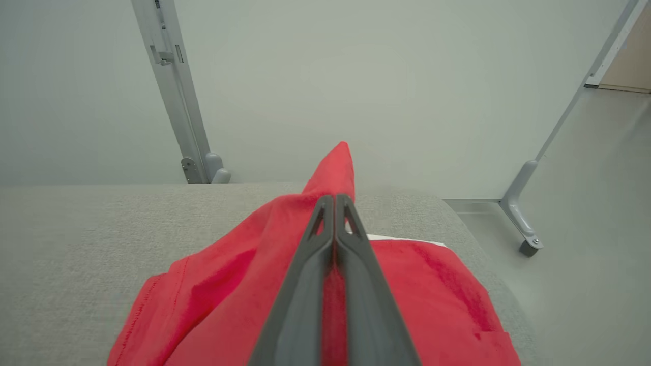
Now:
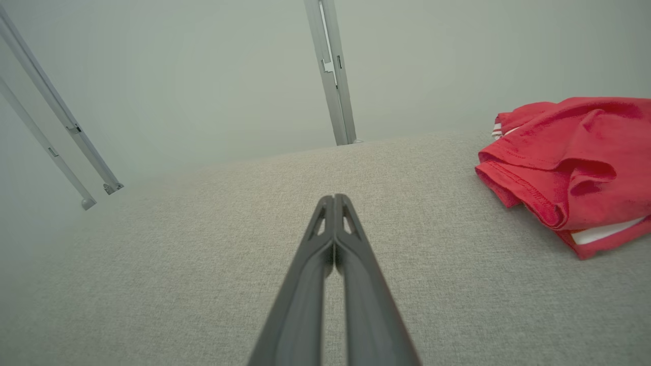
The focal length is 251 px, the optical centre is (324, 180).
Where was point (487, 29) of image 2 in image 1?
[360, 58]
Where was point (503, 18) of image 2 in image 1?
[377, 49]
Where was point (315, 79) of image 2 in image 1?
[145, 70]
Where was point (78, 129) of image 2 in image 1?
out of view
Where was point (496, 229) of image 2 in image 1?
out of view
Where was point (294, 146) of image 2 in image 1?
[122, 152]
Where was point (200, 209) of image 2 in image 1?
out of view
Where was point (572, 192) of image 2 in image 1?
out of view
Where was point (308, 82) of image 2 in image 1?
[135, 72]
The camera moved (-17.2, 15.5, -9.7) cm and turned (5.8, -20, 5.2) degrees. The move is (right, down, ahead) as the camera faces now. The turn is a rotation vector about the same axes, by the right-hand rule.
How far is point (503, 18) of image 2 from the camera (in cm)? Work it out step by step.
In image 1: (377, 49)
Lens distortion: too large to triangulate
Estimated depth: about 61.6 cm
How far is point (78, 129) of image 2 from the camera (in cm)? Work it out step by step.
In image 1: out of view, so can't triangulate
Estimated depth: about 96.1 cm
